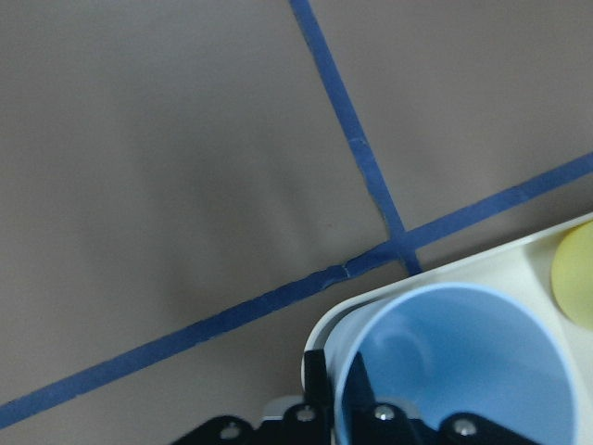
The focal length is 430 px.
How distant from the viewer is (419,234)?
0.22m

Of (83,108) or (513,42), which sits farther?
(513,42)

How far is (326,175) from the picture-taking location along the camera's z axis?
218 mm

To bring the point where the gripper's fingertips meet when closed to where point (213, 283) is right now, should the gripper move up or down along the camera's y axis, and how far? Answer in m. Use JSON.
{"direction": "up", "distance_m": 0.029}

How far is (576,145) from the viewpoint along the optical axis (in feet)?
0.76

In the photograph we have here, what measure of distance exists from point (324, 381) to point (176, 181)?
123mm

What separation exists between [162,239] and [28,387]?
0.09 metres

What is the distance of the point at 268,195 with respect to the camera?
0.703 feet

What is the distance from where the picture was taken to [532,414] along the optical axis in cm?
16.1

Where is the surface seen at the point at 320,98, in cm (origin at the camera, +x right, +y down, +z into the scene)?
(1.1, -6.5, 22.1)

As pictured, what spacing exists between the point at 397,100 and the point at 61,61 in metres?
0.17

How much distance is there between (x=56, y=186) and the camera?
8.04 inches

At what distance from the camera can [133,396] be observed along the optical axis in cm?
20.0

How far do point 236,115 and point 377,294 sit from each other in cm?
11.2

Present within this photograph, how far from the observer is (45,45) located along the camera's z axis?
208 mm

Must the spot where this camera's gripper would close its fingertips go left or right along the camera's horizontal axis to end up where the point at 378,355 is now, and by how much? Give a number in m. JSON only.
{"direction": "right", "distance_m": 0.026}

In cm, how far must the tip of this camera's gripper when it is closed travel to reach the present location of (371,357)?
5.4

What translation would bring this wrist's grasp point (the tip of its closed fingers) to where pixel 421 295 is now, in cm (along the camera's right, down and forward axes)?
(4.0, -2.7, 2.5)

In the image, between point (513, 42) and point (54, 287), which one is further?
point (513, 42)

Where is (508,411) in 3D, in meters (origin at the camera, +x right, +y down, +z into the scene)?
(0.082, 0.074, 0.169)

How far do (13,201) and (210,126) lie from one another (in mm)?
99

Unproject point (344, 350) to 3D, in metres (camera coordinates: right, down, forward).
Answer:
(0.016, 0.044, 0.151)

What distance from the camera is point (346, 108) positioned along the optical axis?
222 mm

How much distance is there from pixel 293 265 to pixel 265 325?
0.03 meters
